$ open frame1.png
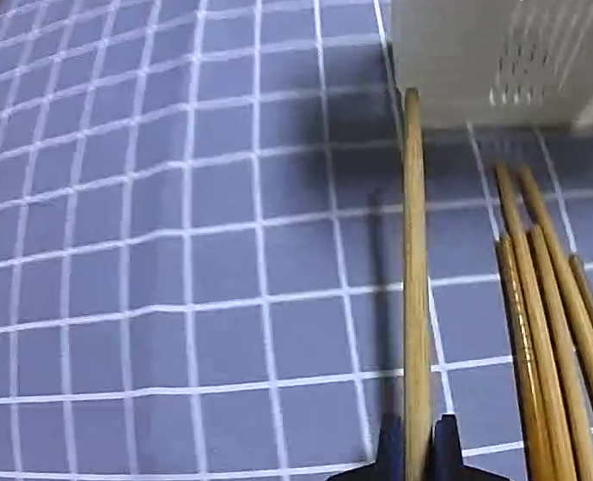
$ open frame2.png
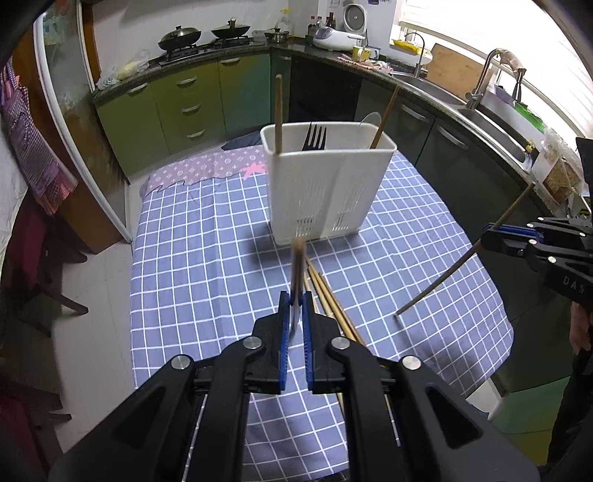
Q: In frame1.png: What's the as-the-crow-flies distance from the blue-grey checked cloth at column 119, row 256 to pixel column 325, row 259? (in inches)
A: 3.0
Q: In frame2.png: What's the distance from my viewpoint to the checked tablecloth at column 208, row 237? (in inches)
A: 13.1
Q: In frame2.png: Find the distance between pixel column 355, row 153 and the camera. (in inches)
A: 8.3
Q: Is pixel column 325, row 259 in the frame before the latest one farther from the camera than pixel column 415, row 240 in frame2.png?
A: no
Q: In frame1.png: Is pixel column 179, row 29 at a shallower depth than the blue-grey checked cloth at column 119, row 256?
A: no
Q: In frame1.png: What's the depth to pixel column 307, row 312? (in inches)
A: 6.6
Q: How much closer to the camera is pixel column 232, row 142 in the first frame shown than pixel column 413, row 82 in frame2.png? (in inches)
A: 24.3
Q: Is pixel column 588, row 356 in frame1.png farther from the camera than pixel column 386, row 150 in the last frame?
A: no
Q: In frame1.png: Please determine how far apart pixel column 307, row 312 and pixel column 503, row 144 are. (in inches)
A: 3.7
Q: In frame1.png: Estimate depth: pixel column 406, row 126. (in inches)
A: 6.3
